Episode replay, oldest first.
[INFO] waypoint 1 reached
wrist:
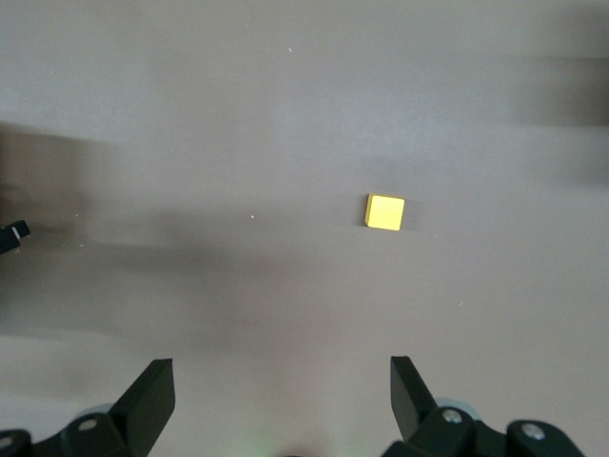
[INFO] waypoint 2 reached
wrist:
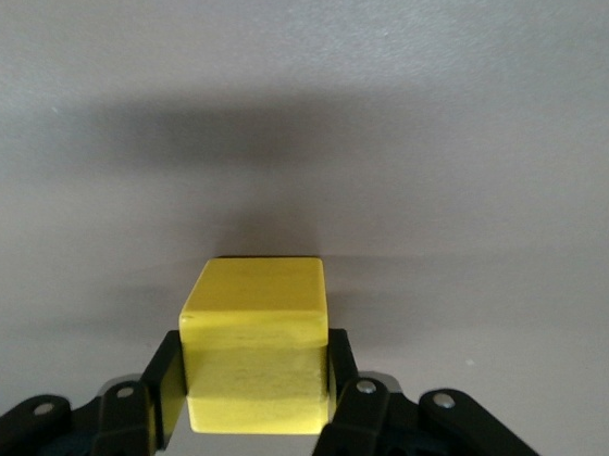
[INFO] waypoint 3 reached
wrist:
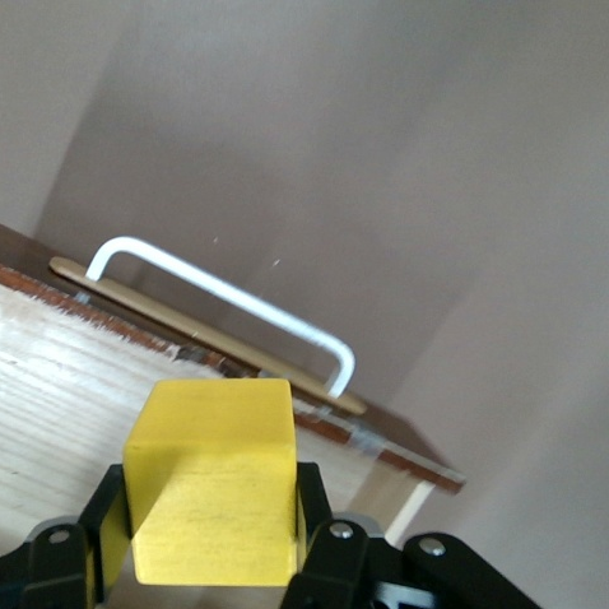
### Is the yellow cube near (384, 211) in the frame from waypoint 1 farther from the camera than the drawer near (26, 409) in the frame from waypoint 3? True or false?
True

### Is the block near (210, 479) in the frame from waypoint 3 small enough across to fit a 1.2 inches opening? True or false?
False

